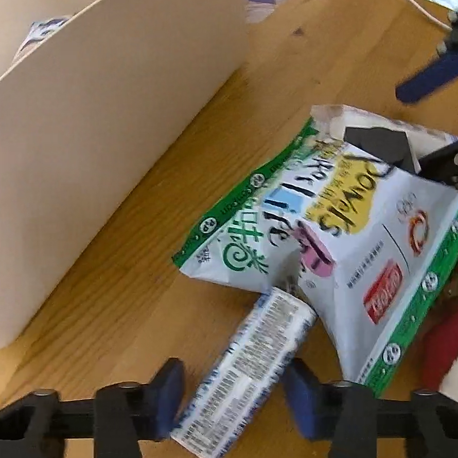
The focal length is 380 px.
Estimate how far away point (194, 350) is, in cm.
16.9
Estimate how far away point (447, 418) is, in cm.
7.9
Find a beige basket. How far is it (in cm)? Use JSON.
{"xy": [56, 155], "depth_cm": 13.0}
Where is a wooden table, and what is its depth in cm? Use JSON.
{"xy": [113, 299], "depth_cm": 18.2}
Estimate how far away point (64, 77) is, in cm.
11.0
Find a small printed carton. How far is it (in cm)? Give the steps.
Position in the image: (244, 379)
Opposite edges: (191, 453), (297, 298)
Apparent size = √((297 − 191)² + (453 − 298)²) = 188 px
True size ≈ 6.3 cm
Distance = focal length × true size / apparent size = 380 × 6.3 / 188 = 12.7 cm
